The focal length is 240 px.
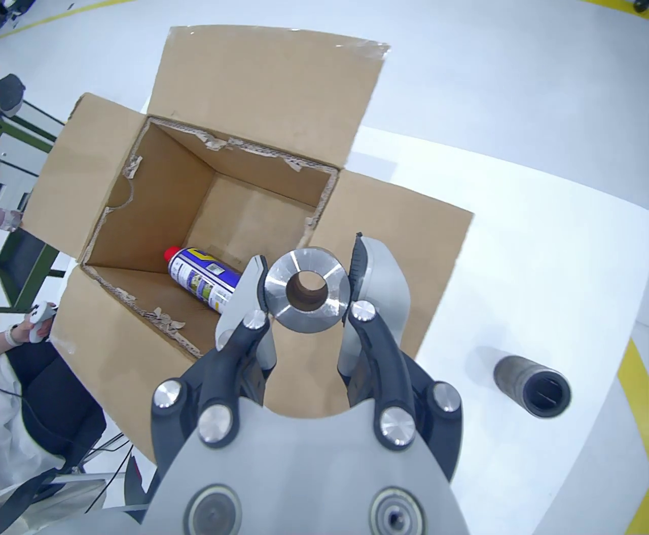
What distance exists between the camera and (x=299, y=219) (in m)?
0.404

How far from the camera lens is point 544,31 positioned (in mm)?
913

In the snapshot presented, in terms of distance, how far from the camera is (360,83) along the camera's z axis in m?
0.212

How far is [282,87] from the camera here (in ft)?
0.778

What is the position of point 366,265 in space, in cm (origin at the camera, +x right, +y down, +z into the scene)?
(2.0, 0.3, 9.8)

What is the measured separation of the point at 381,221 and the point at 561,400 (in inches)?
10.34

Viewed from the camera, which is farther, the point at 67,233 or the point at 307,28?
the point at 307,28

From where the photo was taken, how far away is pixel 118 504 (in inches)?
31.11

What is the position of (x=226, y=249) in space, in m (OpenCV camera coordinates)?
(-0.162, -0.017, 0.434)

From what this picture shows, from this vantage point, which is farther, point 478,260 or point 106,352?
point 478,260

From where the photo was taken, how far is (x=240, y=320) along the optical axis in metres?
0.093

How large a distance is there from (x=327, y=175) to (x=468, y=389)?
32.4 cm

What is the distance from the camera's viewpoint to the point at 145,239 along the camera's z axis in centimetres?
39.2

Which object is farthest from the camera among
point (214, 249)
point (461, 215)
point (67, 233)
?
point (214, 249)

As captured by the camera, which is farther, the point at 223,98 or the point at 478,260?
the point at 478,260

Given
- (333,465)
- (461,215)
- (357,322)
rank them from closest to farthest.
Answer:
(333,465)
(357,322)
(461,215)

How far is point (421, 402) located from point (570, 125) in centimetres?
134.6

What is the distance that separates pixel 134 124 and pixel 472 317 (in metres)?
0.534

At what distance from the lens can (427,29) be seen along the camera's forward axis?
1086 mm

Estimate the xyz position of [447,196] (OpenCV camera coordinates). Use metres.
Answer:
(0.192, -0.091, 0.346)

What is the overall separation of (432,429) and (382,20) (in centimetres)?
174.0

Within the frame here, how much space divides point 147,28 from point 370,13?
1886 millimetres

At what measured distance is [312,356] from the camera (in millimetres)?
207
